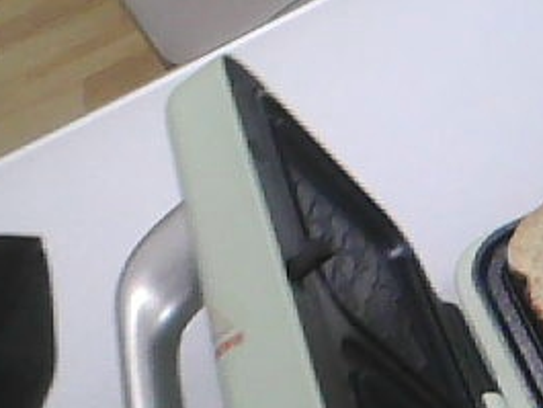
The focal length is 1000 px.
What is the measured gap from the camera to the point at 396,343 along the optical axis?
36.0 centimetres

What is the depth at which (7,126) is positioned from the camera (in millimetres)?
2278

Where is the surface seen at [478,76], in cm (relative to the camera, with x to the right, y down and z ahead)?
(13.5, -8.2, 64.4)

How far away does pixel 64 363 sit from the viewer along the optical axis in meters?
0.649

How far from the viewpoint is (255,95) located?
1.228ft

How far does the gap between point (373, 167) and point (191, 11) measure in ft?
2.611

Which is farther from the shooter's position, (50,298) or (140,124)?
(140,124)

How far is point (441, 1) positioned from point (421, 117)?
0.362 feet

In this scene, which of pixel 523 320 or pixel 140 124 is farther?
pixel 140 124

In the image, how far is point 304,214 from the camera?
335 mm

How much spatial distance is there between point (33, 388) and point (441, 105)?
0.561 meters

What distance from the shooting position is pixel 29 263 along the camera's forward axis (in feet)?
0.341

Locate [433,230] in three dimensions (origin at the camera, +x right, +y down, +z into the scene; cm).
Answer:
(9.4, 1.6, 58.5)

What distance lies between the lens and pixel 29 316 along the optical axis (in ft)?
0.334

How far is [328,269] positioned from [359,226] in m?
0.098

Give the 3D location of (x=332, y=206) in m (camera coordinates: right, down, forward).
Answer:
(0.024, 0.001, 0.386)

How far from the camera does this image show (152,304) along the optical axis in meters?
0.334

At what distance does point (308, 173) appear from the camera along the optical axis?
1.235 ft

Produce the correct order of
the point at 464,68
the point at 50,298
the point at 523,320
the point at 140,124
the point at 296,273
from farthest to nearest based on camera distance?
the point at 140,124, the point at 464,68, the point at 523,320, the point at 296,273, the point at 50,298

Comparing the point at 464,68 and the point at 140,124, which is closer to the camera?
the point at 464,68

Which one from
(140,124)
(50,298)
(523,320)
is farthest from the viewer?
(140,124)

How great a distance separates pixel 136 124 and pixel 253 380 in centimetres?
51.3

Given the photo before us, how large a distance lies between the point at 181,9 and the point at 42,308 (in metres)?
1.316
